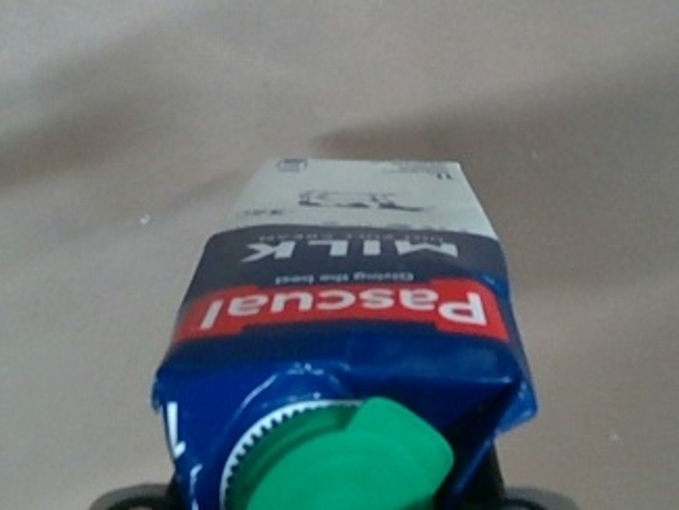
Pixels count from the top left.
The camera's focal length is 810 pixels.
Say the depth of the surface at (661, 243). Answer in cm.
35.2 cm.

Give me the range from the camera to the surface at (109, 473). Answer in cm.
40.1 cm.

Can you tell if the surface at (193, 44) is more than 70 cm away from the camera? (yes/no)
No.

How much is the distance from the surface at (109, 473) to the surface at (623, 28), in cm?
31.1 cm.

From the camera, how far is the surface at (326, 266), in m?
0.161 m.

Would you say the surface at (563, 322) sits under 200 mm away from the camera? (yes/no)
No.

